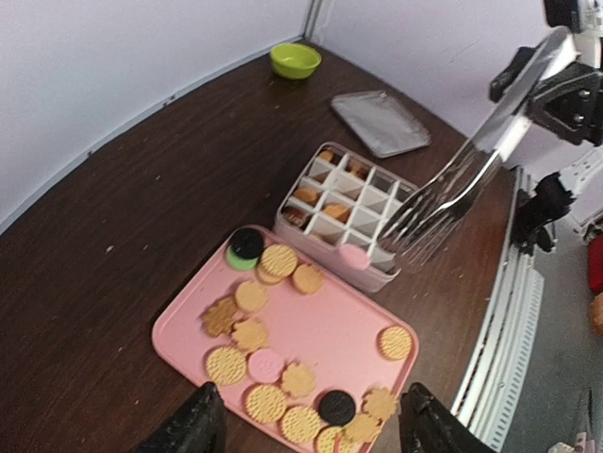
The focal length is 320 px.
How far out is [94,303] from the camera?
13.57 inches

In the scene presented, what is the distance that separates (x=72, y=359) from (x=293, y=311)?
0.302 m

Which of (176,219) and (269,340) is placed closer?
(269,340)

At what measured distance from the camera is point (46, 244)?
1.176 ft

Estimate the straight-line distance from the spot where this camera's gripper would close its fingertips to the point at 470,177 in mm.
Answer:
178

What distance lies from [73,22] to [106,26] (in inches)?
2.45

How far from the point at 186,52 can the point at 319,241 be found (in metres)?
0.466

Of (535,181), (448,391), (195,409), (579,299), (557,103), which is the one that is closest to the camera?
(195,409)

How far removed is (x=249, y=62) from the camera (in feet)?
2.188

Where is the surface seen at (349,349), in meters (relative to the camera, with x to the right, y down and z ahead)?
(0.052, 0.149, 0.398)

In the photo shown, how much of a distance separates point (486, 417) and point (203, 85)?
2.633 feet

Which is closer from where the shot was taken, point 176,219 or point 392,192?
point 176,219

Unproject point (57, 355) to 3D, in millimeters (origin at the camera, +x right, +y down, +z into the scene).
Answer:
(-323, 152, 297)

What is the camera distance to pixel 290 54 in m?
0.672

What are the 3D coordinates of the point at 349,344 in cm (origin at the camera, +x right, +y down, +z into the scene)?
(5.2, 14.3, 40.1)

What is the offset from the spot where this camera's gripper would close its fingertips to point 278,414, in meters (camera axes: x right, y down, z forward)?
(-0.037, 0.153, 0.234)

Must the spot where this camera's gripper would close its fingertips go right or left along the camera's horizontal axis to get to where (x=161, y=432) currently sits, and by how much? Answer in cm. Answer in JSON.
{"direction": "left", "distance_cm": 3.7}

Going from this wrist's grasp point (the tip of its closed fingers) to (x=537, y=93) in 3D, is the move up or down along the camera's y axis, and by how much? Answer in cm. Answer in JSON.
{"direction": "up", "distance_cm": 14.8}

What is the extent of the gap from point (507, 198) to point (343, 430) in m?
0.622

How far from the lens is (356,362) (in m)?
0.390

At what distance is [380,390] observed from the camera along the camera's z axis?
0.364m

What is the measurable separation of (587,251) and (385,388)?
750 mm

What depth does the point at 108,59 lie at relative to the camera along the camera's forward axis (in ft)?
1.267

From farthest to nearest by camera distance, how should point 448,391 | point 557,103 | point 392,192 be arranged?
point 392,192
point 448,391
point 557,103

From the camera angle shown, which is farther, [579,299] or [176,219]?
[579,299]

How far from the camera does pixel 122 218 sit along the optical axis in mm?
412

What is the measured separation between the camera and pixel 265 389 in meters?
0.339
